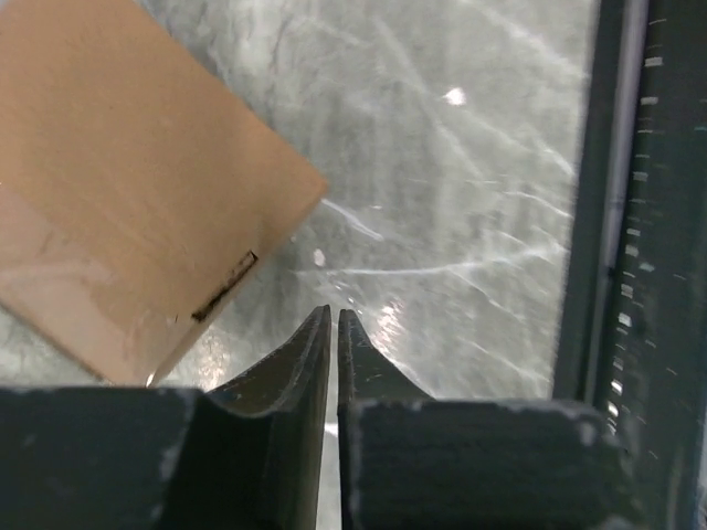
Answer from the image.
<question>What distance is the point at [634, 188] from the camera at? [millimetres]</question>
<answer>Roughly 238 mm from the viewpoint.</answer>
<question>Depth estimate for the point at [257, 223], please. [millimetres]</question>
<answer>I'd estimate 147 mm.</answer>
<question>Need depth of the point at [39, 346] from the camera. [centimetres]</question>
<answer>Depth: 19.5 cm.</answer>
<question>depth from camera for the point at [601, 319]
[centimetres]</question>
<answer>24.1 cm, roughly.</answer>
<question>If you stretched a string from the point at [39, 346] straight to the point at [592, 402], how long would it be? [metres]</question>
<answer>Around 0.286 m.</answer>
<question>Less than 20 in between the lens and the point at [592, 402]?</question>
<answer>yes</answer>
